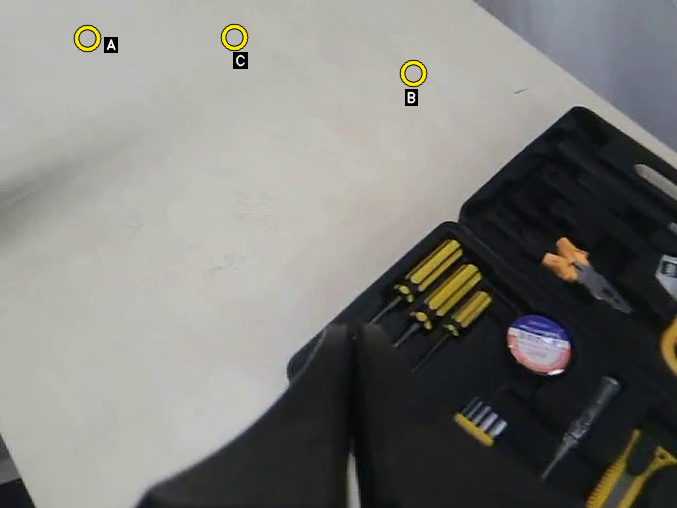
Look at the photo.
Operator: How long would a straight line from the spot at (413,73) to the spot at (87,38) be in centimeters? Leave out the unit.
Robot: 39.6
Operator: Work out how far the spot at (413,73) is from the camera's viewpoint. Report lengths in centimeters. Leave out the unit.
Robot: 63.6
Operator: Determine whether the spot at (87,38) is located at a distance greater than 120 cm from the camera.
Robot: Nope
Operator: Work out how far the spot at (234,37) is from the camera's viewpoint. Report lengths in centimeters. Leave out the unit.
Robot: 65.0
